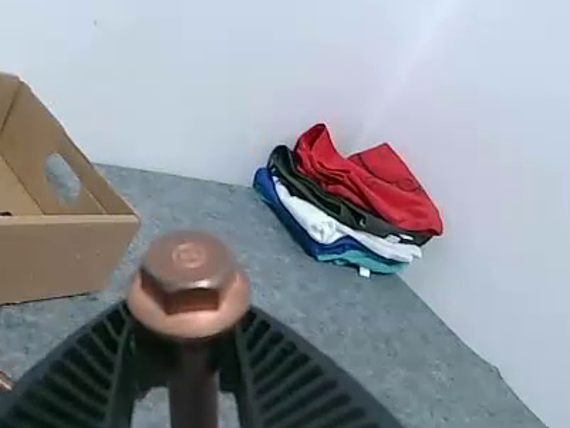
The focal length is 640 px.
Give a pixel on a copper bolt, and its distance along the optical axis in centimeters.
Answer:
[192,286], 11.1 centimeters

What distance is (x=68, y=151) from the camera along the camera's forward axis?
1.534 ft

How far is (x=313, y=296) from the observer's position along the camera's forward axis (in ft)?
2.078

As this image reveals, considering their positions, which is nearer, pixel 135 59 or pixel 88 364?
pixel 88 364

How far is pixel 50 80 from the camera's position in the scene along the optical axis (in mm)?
533

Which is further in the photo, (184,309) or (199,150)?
(199,150)

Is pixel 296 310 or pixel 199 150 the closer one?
pixel 296 310

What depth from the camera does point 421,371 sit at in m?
0.628

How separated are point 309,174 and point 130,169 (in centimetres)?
21.7

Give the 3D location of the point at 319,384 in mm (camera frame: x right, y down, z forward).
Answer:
(5, 26, 101)

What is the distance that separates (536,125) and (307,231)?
0.266 metres

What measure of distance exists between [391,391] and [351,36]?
387mm

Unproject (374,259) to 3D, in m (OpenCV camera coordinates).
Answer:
(0.102, 0.052, 0.747)

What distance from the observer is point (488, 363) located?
73.2cm

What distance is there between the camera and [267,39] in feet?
2.148

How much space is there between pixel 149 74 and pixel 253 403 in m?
0.534

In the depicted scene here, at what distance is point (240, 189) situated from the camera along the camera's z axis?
2.497ft

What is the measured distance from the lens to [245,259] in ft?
2.028
